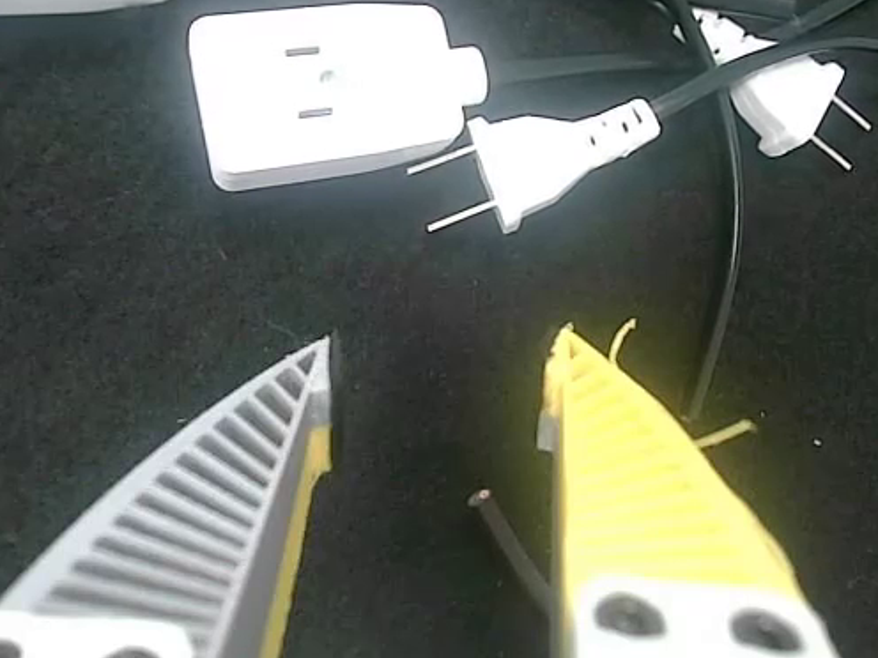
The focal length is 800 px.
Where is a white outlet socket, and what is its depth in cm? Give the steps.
Location: (323, 91)
Edge pixels: (198, 107), (483, 64)
Size in pixels = √((483 - 198)² + (107 - 64)²) = 288 px
Actual size ≈ 5.6 cm
Depth = focal length × actual size / size in pixels = 800 × 5.6 / 288 = 15.6 cm
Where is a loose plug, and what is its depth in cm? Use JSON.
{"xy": [544, 163], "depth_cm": 16.4}
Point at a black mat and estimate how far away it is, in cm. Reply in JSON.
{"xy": [39, 367], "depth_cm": 15.4}
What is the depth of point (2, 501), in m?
0.15
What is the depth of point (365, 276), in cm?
16.8
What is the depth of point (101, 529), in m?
0.09
